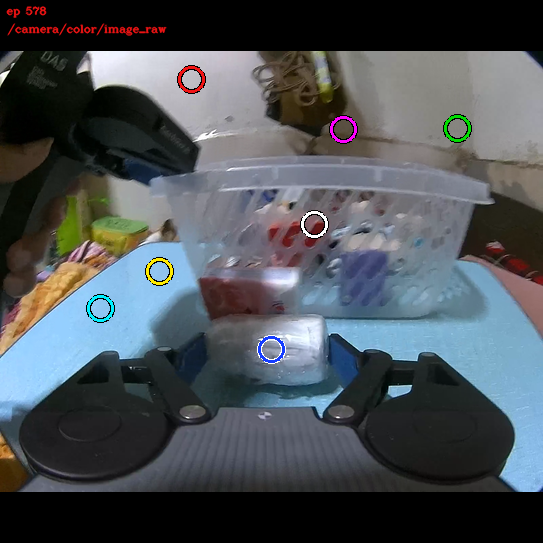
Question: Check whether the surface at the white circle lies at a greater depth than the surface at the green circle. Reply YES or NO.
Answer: NO

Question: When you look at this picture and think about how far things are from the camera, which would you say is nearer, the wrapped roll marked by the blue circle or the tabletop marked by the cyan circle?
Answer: the wrapped roll

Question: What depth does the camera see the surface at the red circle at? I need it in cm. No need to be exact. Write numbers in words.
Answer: seventy-eight centimetres

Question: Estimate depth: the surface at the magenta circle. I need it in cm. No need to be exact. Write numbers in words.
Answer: eighty-eight centimetres

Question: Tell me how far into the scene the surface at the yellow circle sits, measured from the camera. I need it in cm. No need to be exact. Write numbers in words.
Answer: thirty-one centimetres

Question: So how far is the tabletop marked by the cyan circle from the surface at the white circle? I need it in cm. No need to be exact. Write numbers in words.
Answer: twenty-four centimetres

